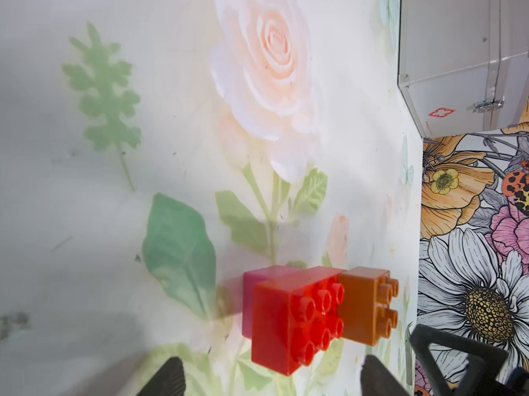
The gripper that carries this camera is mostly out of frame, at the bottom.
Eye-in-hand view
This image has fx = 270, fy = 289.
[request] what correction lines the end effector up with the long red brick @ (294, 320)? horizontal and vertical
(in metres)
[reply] Right by 0.007 meters and up by 0.006 meters.
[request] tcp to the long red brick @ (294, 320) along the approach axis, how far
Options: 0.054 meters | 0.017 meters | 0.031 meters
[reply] 0.017 meters
